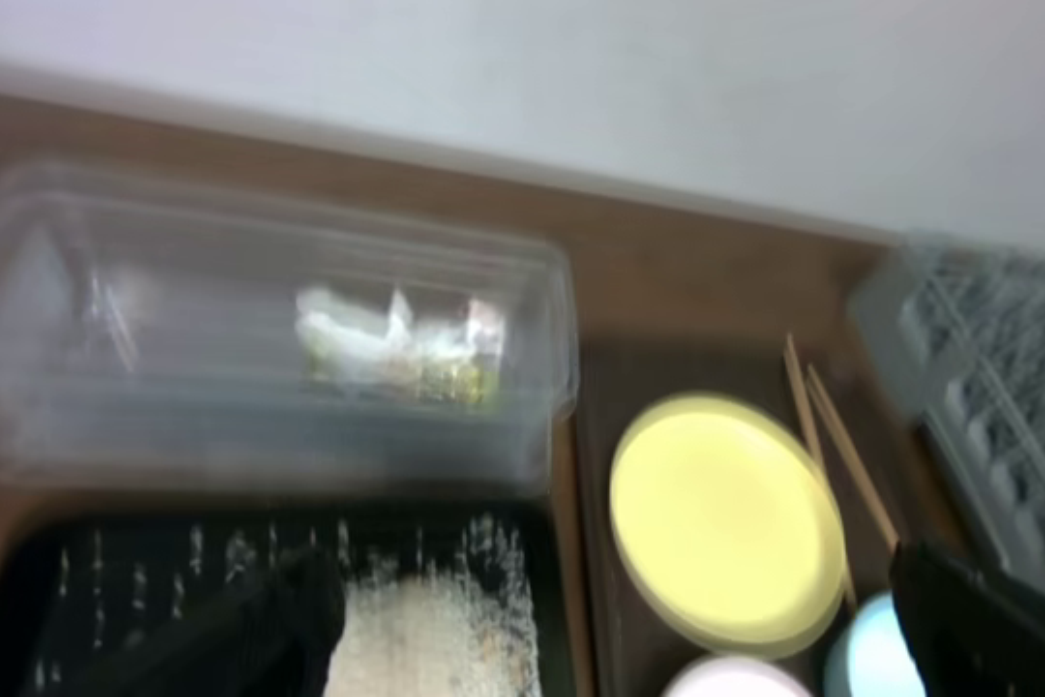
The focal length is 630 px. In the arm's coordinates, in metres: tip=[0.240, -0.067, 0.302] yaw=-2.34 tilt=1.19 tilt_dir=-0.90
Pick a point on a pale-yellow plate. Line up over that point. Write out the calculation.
Pale-yellow plate: at (726, 514)
Going straight down, the gripper lands: below the picture
Offset right in the picture ≈ 0.193 m
Offset up in the picture ≈ 0.180 m
Picture right, in the arm's axes = (cos(yaw), sin(yaw)) = (cos(-2.34), sin(-2.34)) = (-0.696, -0.718)
Picture up, in the arm's axes = (-sin(yaw), cos(yaw)) = (0.718, -0.696)
Move = offset right × picture right + offset up × picture up = 0.193 × (-0.696, -0.718) + 0.180 × (0.718, -0.696) = (-0.005, -0.264) m
New position = tip + move = (0.240, -0.067) + (-0.005, -0.264) = (0.235, -0.331) m
Distance to move = √((-0.005)² + (-0.264)²) = 0.264 m
Lined up before the move (within 0.02 m)? 0.264 ≥ 0.02, so no
